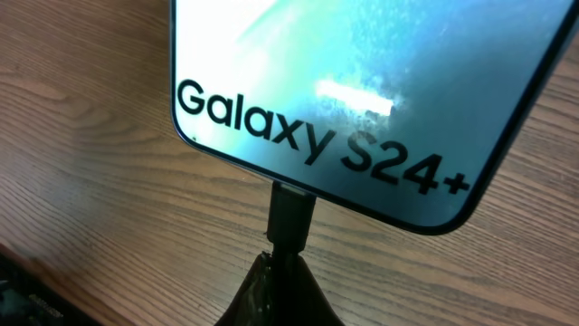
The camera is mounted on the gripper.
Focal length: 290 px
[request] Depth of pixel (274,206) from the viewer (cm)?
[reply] Depth: 8.2 centimeters.
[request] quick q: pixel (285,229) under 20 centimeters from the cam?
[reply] Yes
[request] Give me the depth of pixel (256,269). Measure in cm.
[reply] Estimated at 8.0 centimeters.
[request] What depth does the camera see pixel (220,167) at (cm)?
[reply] Approximately 27.0 centimeters.
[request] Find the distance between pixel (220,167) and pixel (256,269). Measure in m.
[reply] Best guess: 0.198 meters.
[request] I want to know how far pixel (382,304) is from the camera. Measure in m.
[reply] 0.226 meters or so.
